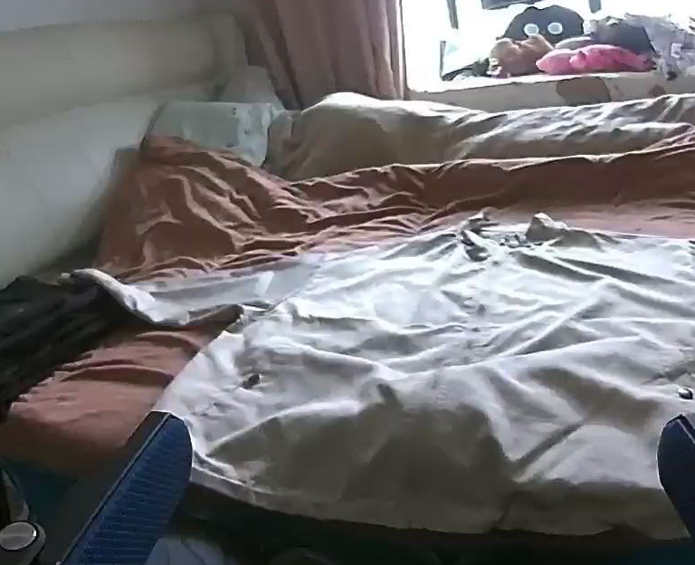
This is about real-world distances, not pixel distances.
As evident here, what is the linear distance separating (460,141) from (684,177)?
65.5 cm

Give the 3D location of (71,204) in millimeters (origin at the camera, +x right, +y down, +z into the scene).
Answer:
(-725, -193, 1316)

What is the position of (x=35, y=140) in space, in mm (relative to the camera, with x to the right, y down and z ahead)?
(-822, -351, 1255)

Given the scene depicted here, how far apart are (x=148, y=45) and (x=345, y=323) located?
4.693 feet

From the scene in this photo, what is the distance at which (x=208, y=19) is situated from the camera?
6.423 ft

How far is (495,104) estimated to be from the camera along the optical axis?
192.0cm

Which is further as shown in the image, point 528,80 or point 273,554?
point 528,80

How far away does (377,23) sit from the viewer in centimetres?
186.0

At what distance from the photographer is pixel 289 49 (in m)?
1.980

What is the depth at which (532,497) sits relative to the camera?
15.07 inches

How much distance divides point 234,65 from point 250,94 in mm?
200

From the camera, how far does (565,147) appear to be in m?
1.335

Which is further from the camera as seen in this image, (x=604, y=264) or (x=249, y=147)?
(x=249, y=147)

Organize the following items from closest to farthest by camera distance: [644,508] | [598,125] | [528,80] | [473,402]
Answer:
[644,508] → [473,402] → [598,125] → [528,80]

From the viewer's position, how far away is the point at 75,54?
1.403 metres

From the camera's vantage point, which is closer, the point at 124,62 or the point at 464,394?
the point at 464,394

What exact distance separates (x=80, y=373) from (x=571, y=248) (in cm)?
78.1

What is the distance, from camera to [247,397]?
0.582 m

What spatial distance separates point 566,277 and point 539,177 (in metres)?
0.472

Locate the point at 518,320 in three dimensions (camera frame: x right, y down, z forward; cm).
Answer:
(21.3, 4.9, 67.7)

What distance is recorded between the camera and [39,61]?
50.68 inches

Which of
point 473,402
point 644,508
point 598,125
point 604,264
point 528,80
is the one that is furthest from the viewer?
point 528,80

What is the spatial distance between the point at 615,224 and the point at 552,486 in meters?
0.737
